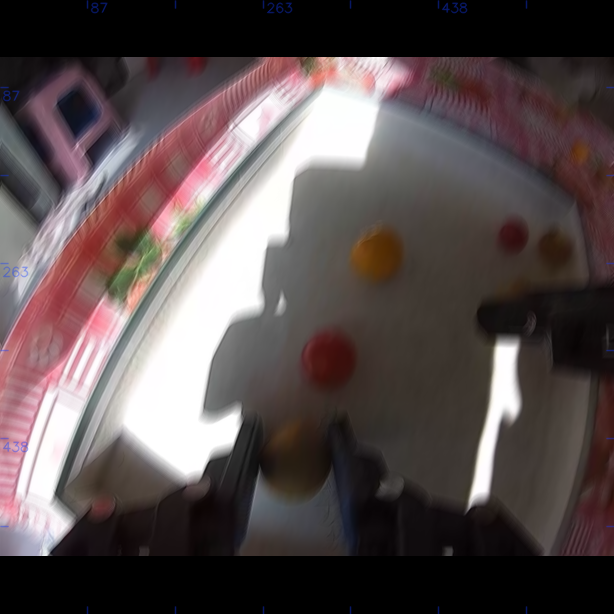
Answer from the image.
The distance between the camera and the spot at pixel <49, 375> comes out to 10.4 cm.
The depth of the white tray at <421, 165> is 19.9 cm.
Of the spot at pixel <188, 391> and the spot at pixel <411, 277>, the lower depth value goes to the spot at pixel <188, 391>.
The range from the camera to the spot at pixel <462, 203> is 18.5 cm.
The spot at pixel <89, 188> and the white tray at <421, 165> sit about 121.7 cm from each other.
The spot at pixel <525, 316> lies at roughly 11.2 cm from the camera.
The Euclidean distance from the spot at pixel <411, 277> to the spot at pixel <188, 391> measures 12.1 cm.
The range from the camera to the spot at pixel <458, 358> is 13.9 cm.
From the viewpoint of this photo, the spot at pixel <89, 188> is 93.9 cm away.
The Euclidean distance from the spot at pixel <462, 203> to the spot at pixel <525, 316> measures 10.3 cm.
